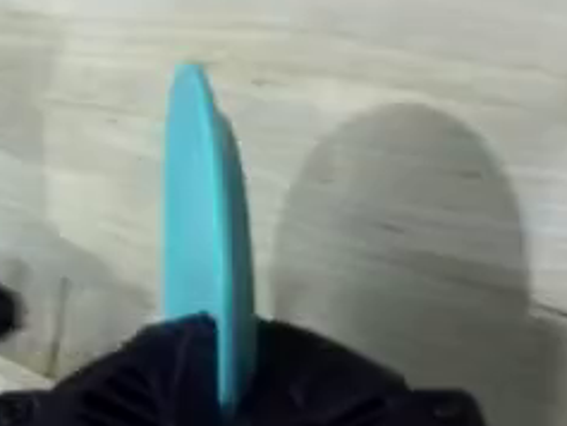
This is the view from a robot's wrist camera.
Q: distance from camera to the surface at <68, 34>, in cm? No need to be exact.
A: approx. 39 cm
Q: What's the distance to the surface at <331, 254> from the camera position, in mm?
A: approx. 309 mm
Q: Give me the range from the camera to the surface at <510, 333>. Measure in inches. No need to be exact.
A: approx. 11 in
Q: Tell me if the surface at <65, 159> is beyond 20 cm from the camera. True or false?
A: true
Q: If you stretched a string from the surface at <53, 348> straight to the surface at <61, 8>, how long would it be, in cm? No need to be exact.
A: approx. 15 cm
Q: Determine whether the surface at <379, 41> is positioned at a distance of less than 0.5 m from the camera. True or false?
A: true
